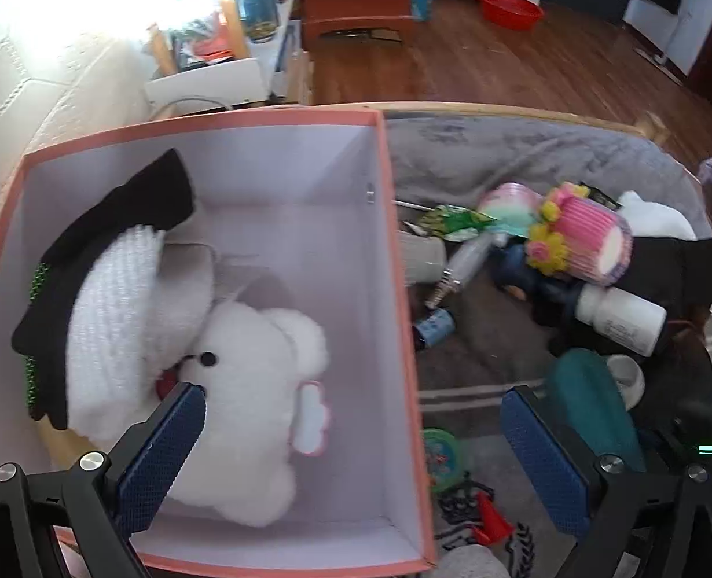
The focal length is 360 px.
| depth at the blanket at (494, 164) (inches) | 15.2 |
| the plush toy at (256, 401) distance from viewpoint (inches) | 8.0 |
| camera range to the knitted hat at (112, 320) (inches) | 6.2 |
